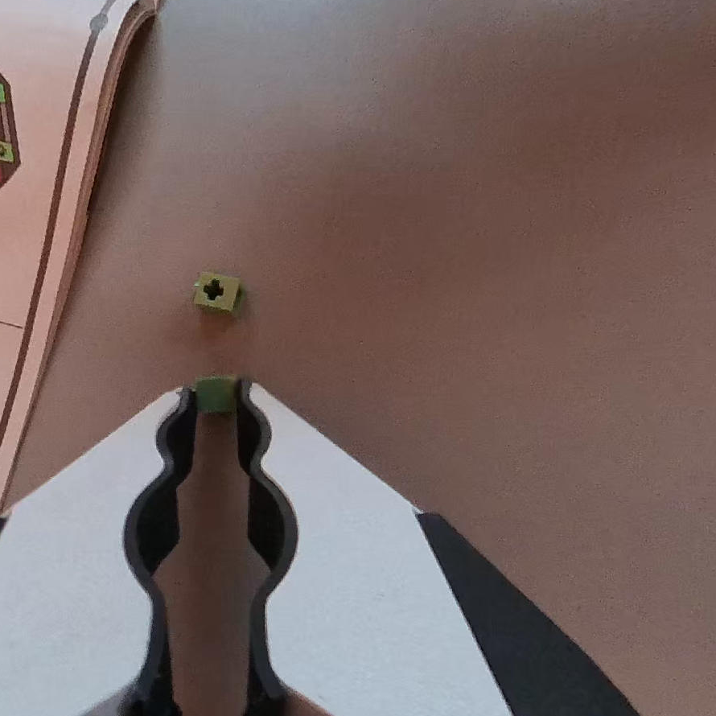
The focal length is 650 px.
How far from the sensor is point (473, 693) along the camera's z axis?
0.07m

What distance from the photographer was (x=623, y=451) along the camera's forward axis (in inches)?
6.05

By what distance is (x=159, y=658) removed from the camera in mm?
67

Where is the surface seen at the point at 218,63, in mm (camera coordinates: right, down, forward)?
(-39, -75, 178)

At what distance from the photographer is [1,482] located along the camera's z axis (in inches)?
5.96

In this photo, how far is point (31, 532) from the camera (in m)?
0.08

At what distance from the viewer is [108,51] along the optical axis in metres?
0.17

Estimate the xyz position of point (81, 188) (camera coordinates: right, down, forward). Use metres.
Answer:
(-0.073, -0.043, 0.164)

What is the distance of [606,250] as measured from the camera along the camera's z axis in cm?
16.4

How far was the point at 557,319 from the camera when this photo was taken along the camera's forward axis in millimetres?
161

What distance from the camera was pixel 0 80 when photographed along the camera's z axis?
16.7cm
